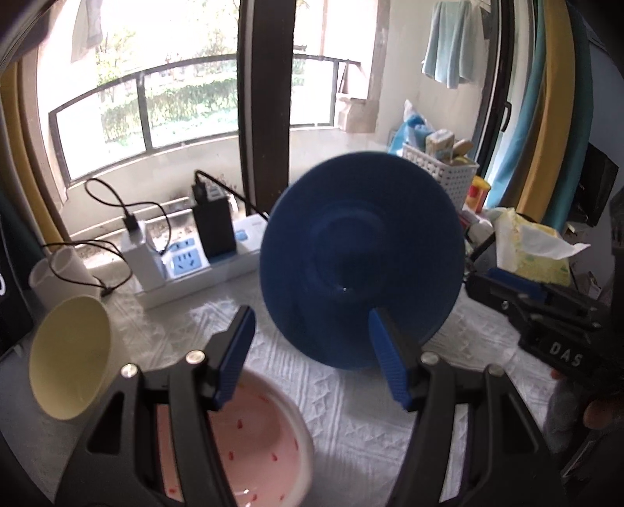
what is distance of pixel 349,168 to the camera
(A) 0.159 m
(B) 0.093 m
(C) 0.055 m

(A) 0.159 m

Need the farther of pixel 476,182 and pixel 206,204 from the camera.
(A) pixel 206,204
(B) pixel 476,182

(B) pixel 476,182

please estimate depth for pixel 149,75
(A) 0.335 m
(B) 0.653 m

(A) 0.335 m

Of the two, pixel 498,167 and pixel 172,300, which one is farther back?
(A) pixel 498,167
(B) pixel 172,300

(A) pixel 498,167

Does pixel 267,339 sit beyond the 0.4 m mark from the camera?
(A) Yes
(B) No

(B) No

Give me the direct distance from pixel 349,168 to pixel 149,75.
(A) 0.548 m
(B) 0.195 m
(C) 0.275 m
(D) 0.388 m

(A) 0.548 m

